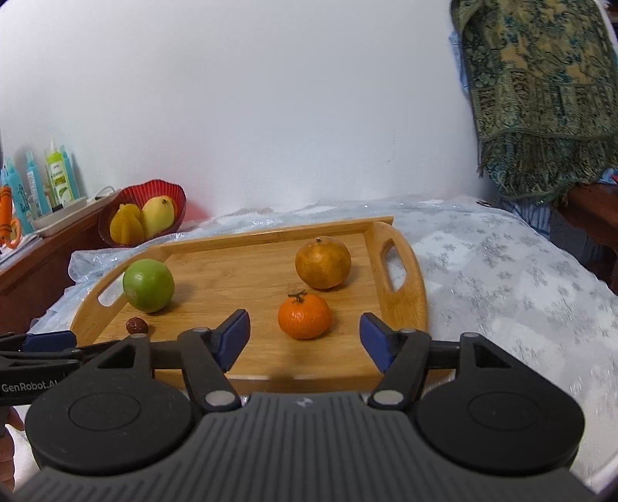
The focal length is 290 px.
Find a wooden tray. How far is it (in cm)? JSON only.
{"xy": [224, 274], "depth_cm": 34.6}
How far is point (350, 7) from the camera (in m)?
0.491
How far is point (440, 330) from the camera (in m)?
0.212
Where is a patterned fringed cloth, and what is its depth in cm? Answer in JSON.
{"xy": [526, 128], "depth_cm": 42.6}
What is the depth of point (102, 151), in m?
0.667
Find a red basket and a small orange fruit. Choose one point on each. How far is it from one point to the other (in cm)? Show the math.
Red basket: pixel (136, 194), depth ≈ 64.6 cm
Small orange fruit: pixel (305, 316), depth ≈ 21.4 cm
Gap in the image plane ≈ 47.6 cm
Depth gap = 64.6 − 21.4 = 43.2 cm
Distance = √(gap in the image plane² + depth gap²) = √(47.6² + 43.2²) = 64.3 cm
